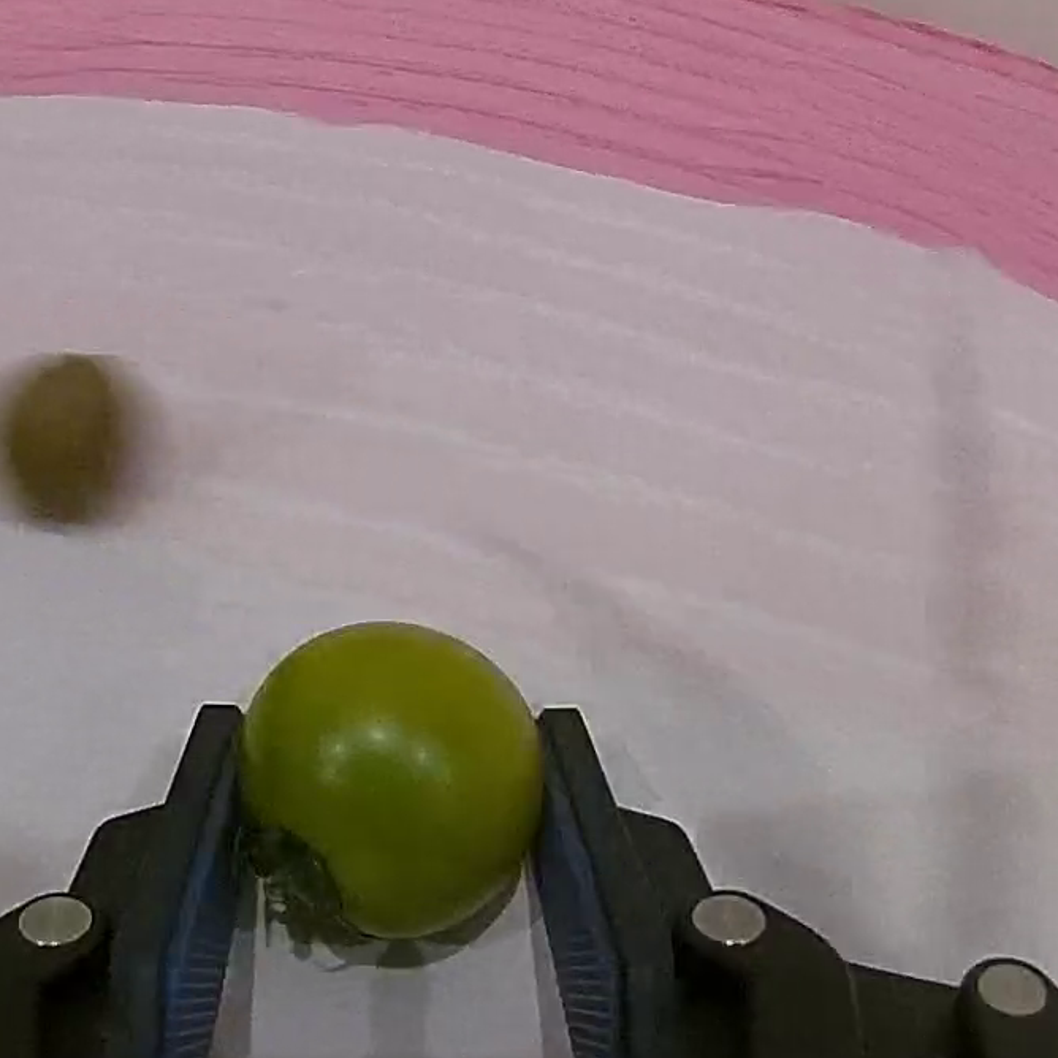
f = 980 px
The breadth of the green tomato at (388, 780) is about 3.1 cm.
Measured point to point, the tablecloth at (710, 391) and the green tomato at (388, 780) are 10.9 cm apart.
Between the green tomato at (388, 780) and the tablecloth at (710, 391), the nearer to the camera turns out to be the green tomato.
